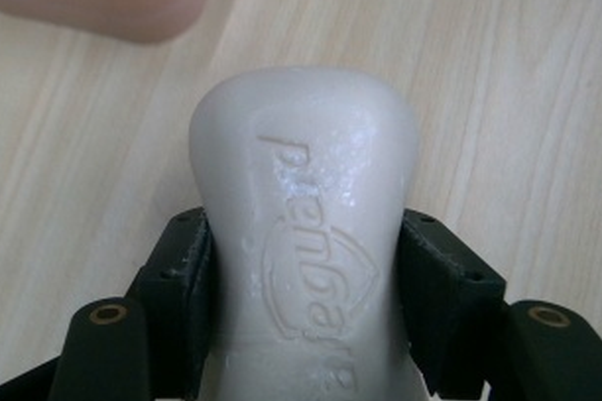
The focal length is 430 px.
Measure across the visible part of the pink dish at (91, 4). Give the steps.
Physical size ≈ 7.2 cm
Edge pixels: (2, 10), (201, 10)
Size in pixels = 201 − 2 = 199 px
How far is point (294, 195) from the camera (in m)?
0.074
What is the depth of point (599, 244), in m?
0.132
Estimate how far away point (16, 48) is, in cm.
15.1
